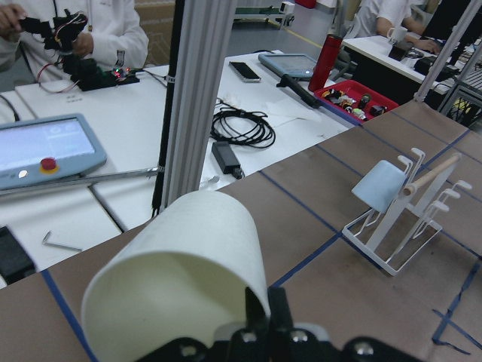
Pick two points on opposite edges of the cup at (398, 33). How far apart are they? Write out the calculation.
Actual size ≈ 13.0 cm
Endpoints: (387, 37), (406, 31)
Apparent size = √((406 − 387)² + (37 − 31)²) = 20 px
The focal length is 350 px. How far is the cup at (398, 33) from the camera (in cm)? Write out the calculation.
Distance = focal length × actual size / apparent size = 350 × 13.0 / 20 = 227.5 cm
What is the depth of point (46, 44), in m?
1.02
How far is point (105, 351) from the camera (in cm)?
15.3
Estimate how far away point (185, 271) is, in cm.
20.1
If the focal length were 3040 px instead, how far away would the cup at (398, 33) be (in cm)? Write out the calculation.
Distance = focal length × actual size / apparent size = 3040 × 13.0 / 20 = 1976.0 cm
